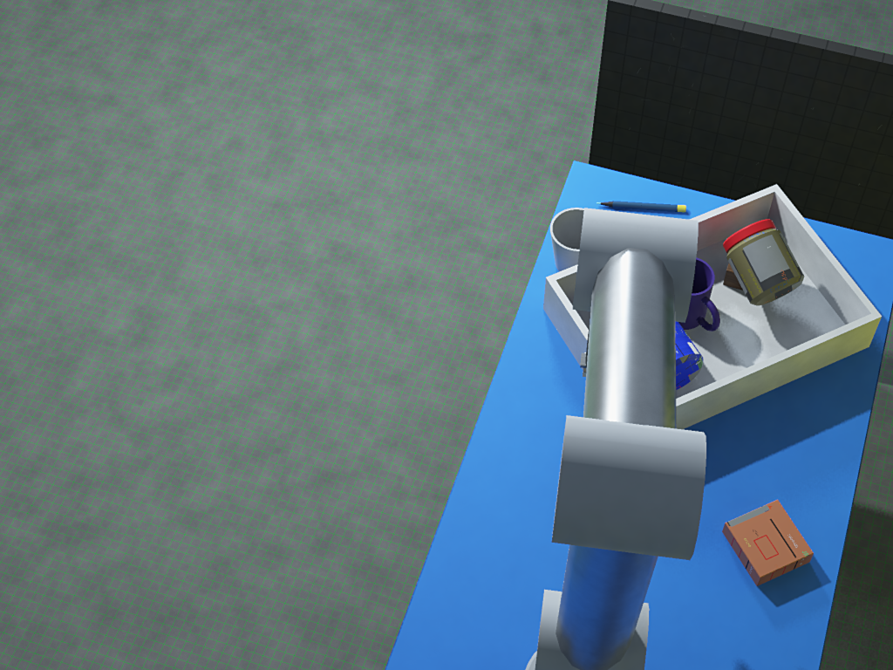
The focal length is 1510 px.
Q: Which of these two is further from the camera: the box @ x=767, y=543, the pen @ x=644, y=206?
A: the pen
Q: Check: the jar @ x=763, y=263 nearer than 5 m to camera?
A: yes
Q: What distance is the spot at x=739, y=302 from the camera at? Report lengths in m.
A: 2.16 m
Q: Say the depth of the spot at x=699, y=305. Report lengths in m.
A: 2.09 m
